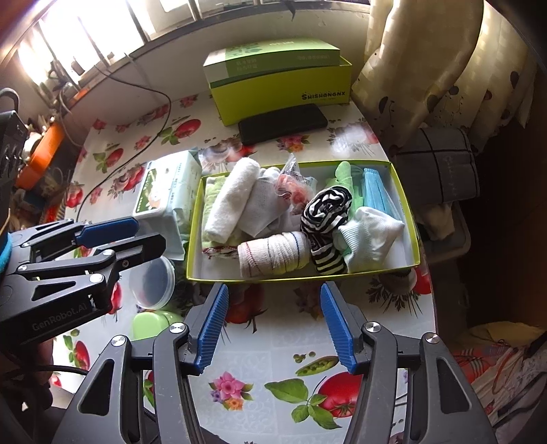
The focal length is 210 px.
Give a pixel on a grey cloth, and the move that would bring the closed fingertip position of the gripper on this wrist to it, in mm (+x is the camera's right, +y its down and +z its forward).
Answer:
(263, 205), offset (-12, -68, 112)

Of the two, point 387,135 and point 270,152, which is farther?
point 387,135

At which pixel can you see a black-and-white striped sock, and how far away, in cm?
(328,211), 21.7 cm

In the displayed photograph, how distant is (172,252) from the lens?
0.863 ft

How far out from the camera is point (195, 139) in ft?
1.283

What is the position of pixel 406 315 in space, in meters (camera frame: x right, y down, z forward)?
(0.169, 0.105, 0.212)

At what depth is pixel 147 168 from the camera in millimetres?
295

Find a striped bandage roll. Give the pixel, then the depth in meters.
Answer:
(274, 254), 0.220 meters

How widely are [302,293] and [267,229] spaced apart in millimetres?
88

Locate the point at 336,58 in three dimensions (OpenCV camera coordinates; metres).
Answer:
(0.117, -0.318, 0.275)

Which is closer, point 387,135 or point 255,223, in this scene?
point 255,223

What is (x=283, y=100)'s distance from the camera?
0.356 meters

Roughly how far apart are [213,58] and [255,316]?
43.8 cm

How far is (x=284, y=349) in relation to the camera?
223mm

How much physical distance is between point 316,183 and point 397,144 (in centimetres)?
28.8

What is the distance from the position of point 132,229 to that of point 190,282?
13.6 cm

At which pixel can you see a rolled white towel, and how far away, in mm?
[229, 198], 224 mm

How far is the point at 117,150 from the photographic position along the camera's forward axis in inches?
17.65

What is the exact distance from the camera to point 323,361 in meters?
0.210

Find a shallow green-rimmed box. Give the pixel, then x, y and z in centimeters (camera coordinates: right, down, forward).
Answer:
[192, 239], at (-10.5, 0.9, 26.1)

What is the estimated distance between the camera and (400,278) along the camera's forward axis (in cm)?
23.1

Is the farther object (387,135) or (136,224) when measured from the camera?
(387,135)

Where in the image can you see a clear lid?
(152, 282)
